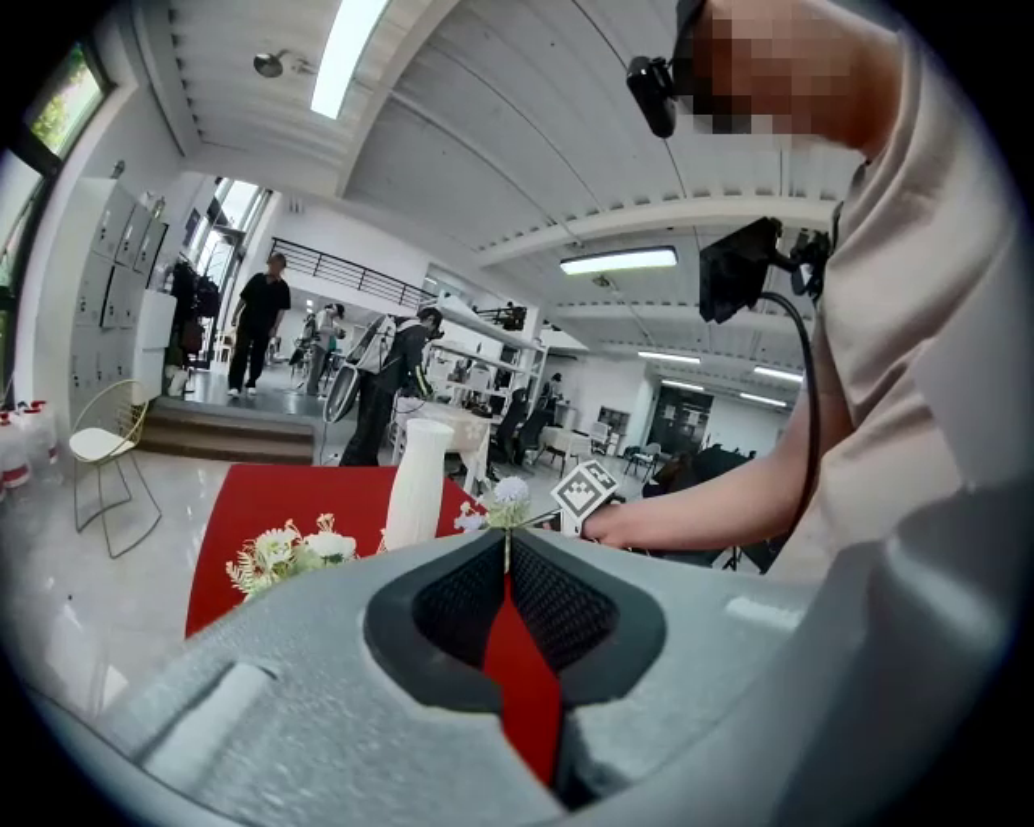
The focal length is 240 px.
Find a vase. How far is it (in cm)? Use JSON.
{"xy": [414, 506], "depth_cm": 36.9}
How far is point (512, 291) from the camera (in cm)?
374.8
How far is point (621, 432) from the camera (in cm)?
454.9
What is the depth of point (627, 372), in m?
4.522
